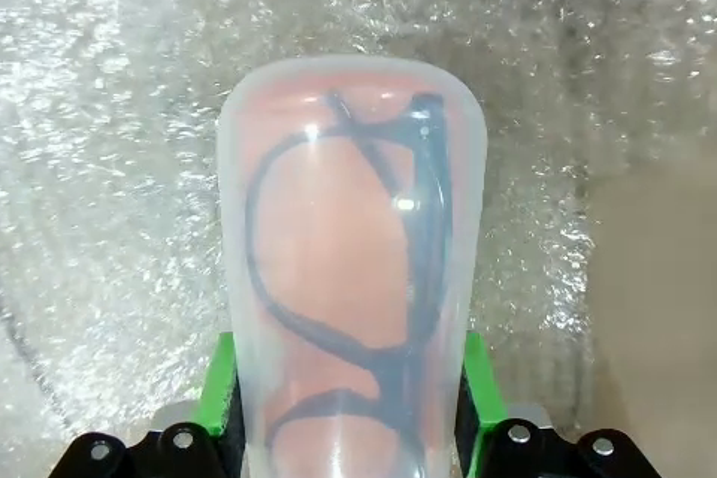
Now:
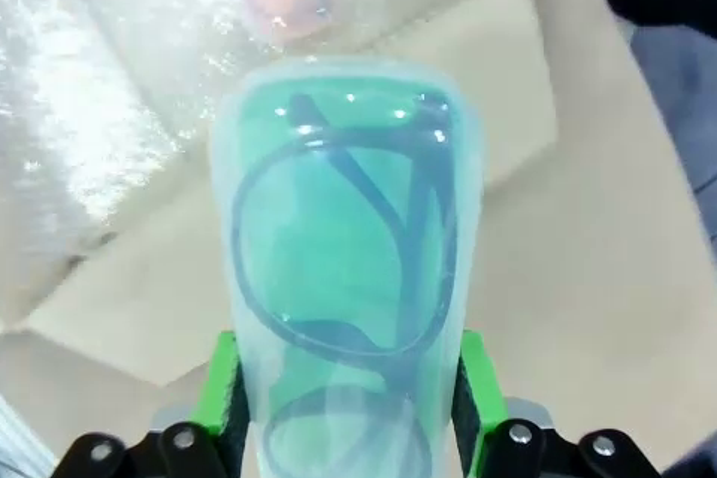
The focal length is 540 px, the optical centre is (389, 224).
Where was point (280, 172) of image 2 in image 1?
moved
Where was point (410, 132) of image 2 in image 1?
moved
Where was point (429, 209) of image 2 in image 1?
moved
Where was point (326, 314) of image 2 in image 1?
moved
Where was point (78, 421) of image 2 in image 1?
out of view
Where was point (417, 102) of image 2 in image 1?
moved
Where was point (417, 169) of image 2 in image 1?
moved
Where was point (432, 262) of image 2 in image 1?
moved
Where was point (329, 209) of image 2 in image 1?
moved
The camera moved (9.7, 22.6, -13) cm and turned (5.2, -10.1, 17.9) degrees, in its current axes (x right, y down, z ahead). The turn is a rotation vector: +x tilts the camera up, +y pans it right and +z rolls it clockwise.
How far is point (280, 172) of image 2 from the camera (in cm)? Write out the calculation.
Same point in image 1: it moved, so can't triangulate
Depth ≈ 11.2 cm
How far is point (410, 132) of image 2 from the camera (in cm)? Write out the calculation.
Same point in image 1: it moved, so can't triangulate
Depth ≈ 11.0 cm
